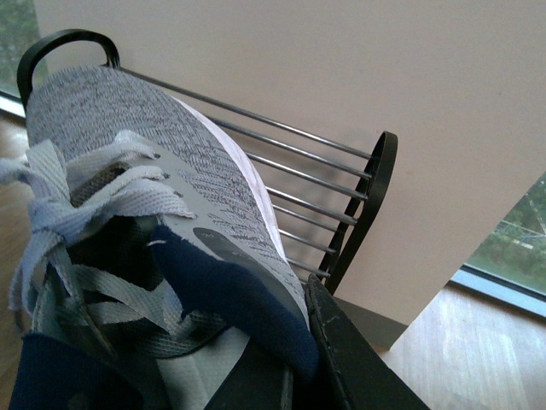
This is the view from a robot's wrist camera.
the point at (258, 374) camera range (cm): 6.2
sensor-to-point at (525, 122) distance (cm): 39.0
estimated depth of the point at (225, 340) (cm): 8.6
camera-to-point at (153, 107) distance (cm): 15.2
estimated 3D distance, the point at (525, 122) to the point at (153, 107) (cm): 42.3
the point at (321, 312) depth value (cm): 7.8
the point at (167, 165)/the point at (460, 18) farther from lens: point at (460, 18)
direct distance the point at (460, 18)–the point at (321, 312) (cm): 39.9
